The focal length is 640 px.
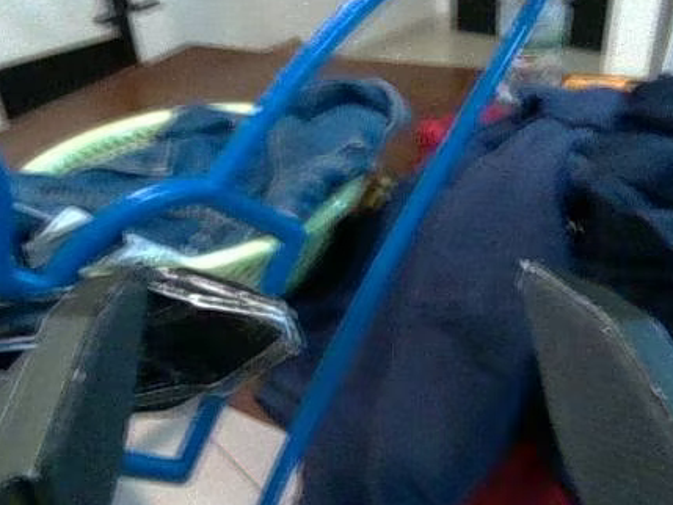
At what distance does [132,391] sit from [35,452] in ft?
0.096

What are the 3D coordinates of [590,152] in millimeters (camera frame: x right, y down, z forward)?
(150, -60, 386)

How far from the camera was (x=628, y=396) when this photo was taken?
0.279ft

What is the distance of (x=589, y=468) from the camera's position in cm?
9.6

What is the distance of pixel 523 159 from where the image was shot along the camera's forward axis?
0.398m

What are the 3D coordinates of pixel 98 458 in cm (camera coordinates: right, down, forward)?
(-3.0, 2.6, 8.0)

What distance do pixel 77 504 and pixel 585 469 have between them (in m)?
0.070

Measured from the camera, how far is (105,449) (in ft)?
0.271

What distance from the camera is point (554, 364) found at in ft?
0.355

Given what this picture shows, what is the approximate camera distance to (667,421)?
78 millimetres

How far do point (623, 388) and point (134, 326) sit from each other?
7.0cm

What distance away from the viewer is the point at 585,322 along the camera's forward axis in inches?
3.81

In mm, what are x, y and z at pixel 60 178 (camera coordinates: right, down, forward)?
(-221, -59, 488)

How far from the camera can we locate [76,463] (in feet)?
0.242

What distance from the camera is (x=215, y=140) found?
55.0 centimetres
